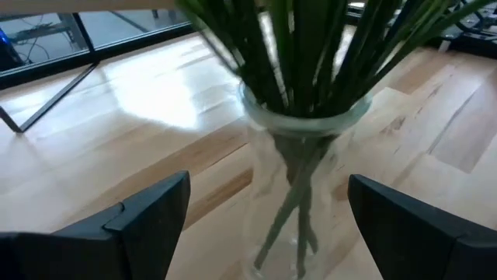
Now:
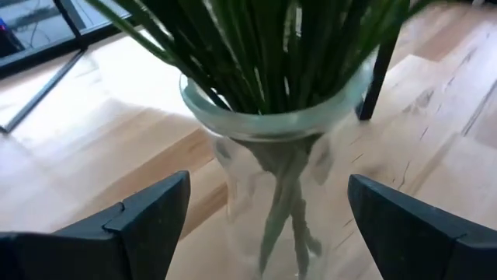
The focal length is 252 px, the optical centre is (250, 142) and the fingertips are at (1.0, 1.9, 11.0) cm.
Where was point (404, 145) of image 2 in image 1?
[380, 159]
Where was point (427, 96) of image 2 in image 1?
[400, 121]
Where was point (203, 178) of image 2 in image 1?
[202, 181]
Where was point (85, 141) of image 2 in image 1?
[92, 145]
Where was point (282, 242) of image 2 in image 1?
[286, 231]
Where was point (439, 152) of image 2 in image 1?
[409, 166]
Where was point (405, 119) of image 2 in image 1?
[382, 138]
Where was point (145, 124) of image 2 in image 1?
[148, 133]
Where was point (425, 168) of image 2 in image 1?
[398, 177]
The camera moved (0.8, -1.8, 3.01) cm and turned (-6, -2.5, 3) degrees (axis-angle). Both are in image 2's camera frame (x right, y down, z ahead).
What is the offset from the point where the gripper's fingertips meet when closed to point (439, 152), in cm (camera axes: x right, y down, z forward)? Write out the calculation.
Match in image 1: (409, 166)
Lens distortion: small
With the camera's turn undone = (409, 166) rotated by (6, 2.5, -3) degrees = (425, 131)
Disparity in y = 131 - 152 = -21 px
Pixels from centre = 131 - 142 = -11 px
Depth = (focal length · move down - pixels from centre · move ahead) / disparity = (252 · (-1.8) - (-11) · 3.01) / (-21) = (-453.6 - (-33.11)) / (-21) = -420.49 / (-21) = 20.0 cm
Right of the camera ≈ 15.3 cm
Down from the camera ≈ 0.9 cm
Offset = (right, down, depth) - fingertips = (15.3, 0.9, 20.0) - (1.0, 1.9, 11.0) = (14.3, -1.0, 9.0) cm
Between the fingers? no
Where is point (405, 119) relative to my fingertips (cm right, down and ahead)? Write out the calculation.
Match in image 1: (382, 138)
Lens distortion: small
With the camera's turn undone = (382, 138) rotated by (6, 2.5, -3) degrees = (396, 104)
Disparity in y = 104 - 119 = -15 px
Pixels from centre = 104 - 142 = -38 px
Depth = (focal length · move down - pixels from centre · move ahead) / disparity = (252 · (-1.8) - (-38) · 3.01) / (-15) = (-453.6 - (-114.38)) / (-15) = -339.22 / (-15) = 22.6 cm
Right of the camera ≈ 14.1 cm
Down from the camera ≈ -2.1 cm
Offset = (right, down, depth) - fingertips = (14.1, -2.1, 22.6) - (1.0, 1.9, 11.0) = (13.1, -4.0, 11.6) cm
Between the fingers? no
